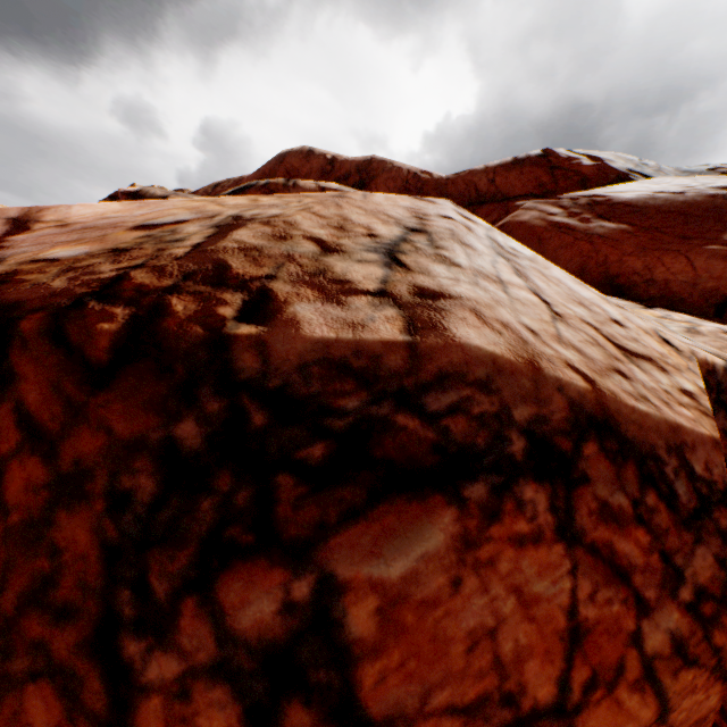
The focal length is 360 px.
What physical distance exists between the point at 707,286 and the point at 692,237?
204 centimetres

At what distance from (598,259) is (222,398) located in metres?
11.3

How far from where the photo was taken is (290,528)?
2.11m

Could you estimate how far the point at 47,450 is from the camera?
6.56ft

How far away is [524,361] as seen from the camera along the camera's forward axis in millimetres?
2814

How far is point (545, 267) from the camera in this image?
4.94 metres

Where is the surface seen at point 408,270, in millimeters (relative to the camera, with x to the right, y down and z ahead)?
(416, -858, 3369)

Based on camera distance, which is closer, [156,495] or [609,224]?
[156,495]

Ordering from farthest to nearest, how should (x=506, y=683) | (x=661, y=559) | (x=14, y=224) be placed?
(x=14, y=224) → (x=661, y=559) → (x=506, y=683)

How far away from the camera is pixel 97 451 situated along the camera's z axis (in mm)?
2006

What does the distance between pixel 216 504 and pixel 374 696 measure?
1.39 metres

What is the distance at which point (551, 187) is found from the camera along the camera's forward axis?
46.7ft

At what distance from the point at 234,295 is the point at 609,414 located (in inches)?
125

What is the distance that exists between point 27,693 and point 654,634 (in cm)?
409

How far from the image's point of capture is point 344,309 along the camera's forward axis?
2.70 metres

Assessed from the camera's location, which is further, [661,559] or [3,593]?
[661,559]

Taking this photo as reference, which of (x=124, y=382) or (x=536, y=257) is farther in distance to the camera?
(x=536, y=257)

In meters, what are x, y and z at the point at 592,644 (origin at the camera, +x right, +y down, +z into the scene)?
(1.64, 2.01, 2.60)

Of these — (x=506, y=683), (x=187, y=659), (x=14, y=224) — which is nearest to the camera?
(x=187, y=659)

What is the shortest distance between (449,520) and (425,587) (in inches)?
16.5

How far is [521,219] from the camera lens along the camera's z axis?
39.2 ft

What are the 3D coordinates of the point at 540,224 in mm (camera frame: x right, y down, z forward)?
(5622, -4429, 11570)

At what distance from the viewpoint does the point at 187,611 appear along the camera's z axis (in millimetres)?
1930
